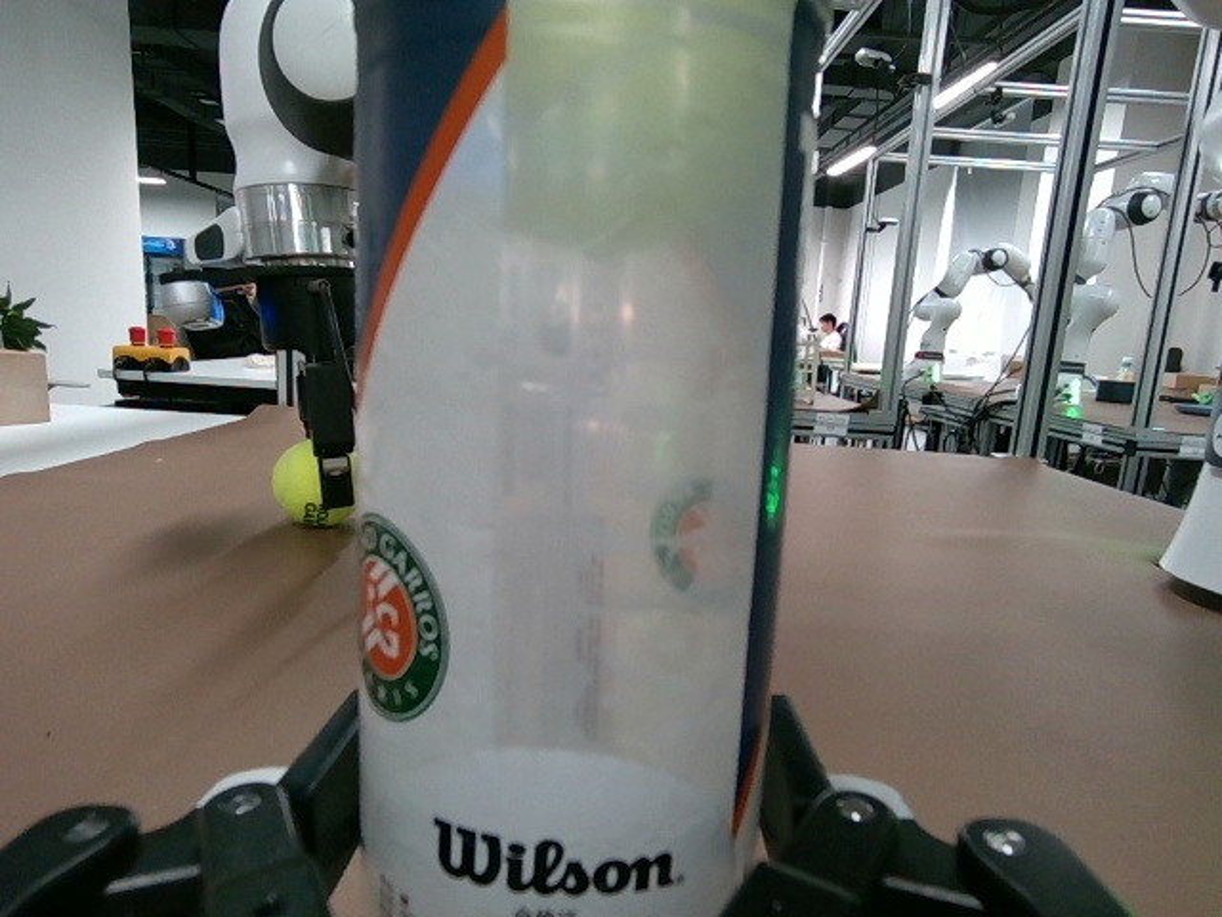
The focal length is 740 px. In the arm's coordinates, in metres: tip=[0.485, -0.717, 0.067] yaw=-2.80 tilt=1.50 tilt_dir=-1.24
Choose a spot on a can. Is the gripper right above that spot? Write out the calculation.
Can: pixel (583, 170)
Going straight down, the gripper lands: below the picture
Offset right in the picture ≈ 0.001 m
Offset up in the picture ≈ -0.061 m (measured in the arm's xy plane; from this camera angle, the point appears above the landing spot)
Picture right, in the arm's axes = (cos(yaw), sin(yaw)) = (cos(-2.80), sin(-2.80)) = (-0.942, -0.335)
Picture up, in the arm's axes = (-sin(yaw), cos(yaw)) = (0.335, -0.942)
Move = offset right × picture right + offset up × picture up = 0.001 × (-0.942, -0.335) + (-0.061) × (0.335, -0.942) = (-0.021, 0.057) m
Target = tip + move = (0.485, -0.717) + (-0.021, 0.057) = (0.464, -0.660) m
Distance to move = √((-0.021)² + 0.057²) = 0.061 m
Lined up (within 0.02 m)? 0.061 ≥ 0.02, so no
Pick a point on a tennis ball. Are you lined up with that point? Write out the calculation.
Tennis ball: pixel (294, 476)
Going straight down, the gripper lands: below the picture
Offset right in the picture ≈ -0.227 m
Offset up in the picture ≈ 0.388 m
Picture right, in the arm's axes = (cos(yaw), sin(yaw)) = (cos(-2.80), sin(-2.80)) = (-0.942, -0.335)
Picture up, in the arm's axes = (-sin(yaw), cos(yaw)) = (0.335, -0.942)
Move = offset right × picture right + offset up × picture up = -0.227 × (-0.942, -0.335) + 0.388 × (0.335, -0.942) = (0.344, -0.289) m
Target = tip + move = (0.485, -0.717) + (0.344, -0.289) = (0.829, -1.006) m
Distance to move = √(0.344² + (-0.289)²) = 0.449 m
Lined up (within 0.02 m)? 0.449 ≥ 0.02, so no
